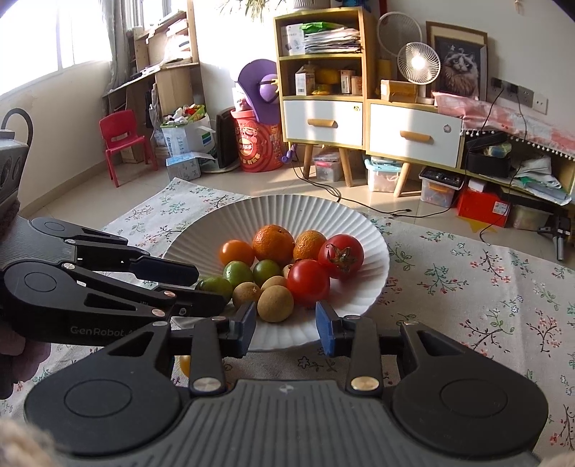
nearest to cam (the surface at (254, 24)|the brown round fruit at (275, 304))	The brown round fruit at (275, 304).
nearest to cam (the surface at (378, 110)|the surface at (483, 296))	The surface at (483, 296).
nearest to cam (the surface at (238, 186)|the surface at (325, 111))	The surface at (325, 111).
nearest to cam (the surface at (349, 177)|the surface at (330, 392))	The surface at (330, 392).
spatial distance the brown round fruit at (275, 304) to the surface at (254, 24)	156 cm.
Euclidean distance the surface at (483, 296) to the surface at (378, 110)	88 cm.
distance from the surface at (330, 392) to the surface at (238, 186)	127 cm.
